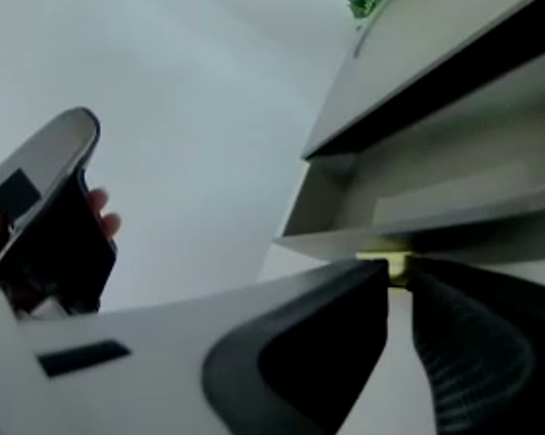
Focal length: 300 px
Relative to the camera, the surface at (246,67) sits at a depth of 21.4 inches.
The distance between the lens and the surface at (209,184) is 23.8 inches.
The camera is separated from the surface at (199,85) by 22.8 inches.
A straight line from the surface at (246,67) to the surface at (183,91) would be 5.4 inches long.
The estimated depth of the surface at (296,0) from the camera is 18.7 inches.
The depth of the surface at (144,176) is 22.9 inches.
